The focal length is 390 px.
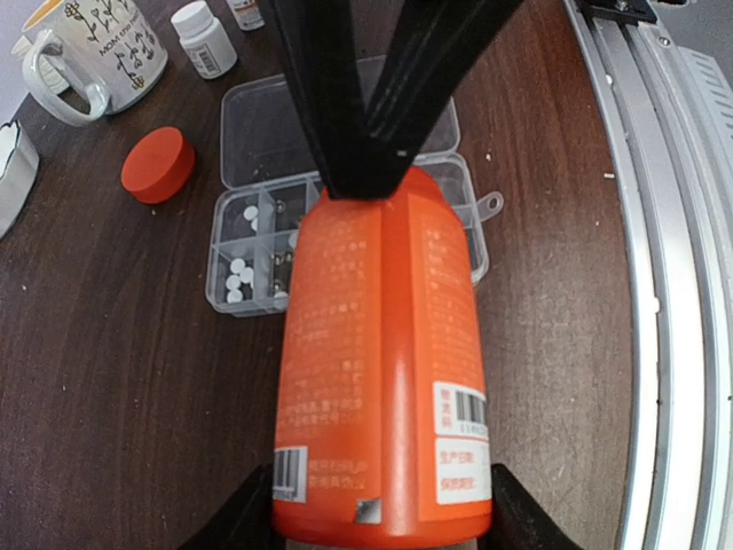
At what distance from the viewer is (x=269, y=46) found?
0.845 ft

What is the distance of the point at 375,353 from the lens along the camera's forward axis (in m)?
0.078

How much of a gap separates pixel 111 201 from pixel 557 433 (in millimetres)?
308

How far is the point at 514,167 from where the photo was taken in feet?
0.613

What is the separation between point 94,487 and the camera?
16.2cm

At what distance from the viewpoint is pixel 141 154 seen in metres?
0.214

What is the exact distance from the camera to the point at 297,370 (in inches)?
3.31

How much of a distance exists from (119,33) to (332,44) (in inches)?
11.32

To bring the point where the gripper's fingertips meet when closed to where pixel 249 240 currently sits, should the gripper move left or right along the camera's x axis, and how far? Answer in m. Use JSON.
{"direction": "left", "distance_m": 0.064}

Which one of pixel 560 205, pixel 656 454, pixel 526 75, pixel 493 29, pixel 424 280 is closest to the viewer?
pixel 493 29

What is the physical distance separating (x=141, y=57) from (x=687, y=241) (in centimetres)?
40.4

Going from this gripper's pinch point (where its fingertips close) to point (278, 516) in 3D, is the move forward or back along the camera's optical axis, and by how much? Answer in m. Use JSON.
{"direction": "back", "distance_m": 0.023}

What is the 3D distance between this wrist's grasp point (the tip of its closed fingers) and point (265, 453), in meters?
0.087

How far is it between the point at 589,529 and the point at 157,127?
1.200 feet

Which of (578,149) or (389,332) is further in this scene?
(578,149)

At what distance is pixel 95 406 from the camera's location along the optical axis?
179 mm

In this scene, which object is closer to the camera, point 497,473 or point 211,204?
point 497,473

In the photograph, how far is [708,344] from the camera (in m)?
0.140

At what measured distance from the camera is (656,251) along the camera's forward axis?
0.159 m

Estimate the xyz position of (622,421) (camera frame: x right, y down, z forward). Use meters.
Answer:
(0.107, 0.059, 0.139)

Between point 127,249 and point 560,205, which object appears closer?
point 560,205

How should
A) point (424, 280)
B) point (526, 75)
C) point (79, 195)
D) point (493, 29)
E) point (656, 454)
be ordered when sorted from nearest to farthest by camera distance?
point (493, 29)
point (424, 280)
point (656, 454)
point (526, 75)
point (79, 195)

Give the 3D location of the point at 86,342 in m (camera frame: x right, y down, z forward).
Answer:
(-0.183, 0.035, 0.194)

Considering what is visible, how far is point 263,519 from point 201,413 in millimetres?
110

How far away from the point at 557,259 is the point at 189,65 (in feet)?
1.058

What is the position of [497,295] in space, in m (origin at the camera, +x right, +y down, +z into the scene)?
(0.054, 0.003, 0.167)

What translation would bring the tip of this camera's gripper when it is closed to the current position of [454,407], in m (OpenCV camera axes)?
(0.015, -0.028, -0.017)
